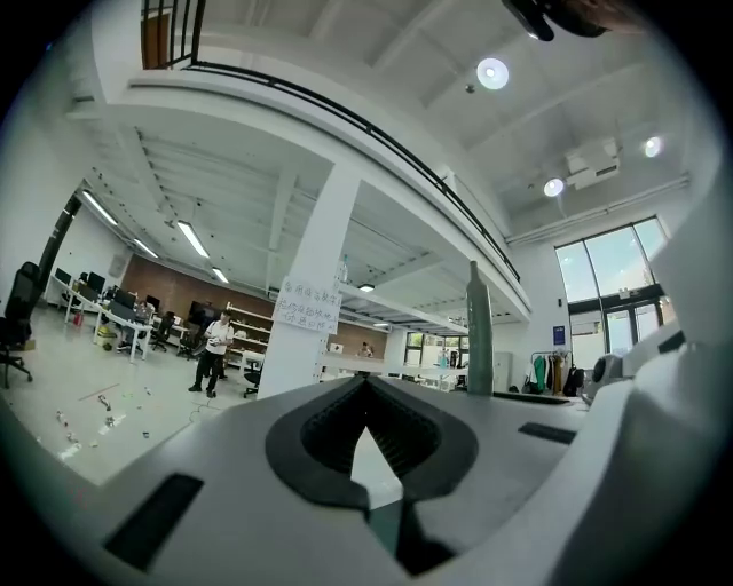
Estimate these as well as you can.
[request] Is a paper notice in the frame? Reply YES or NO.
[reply] YES
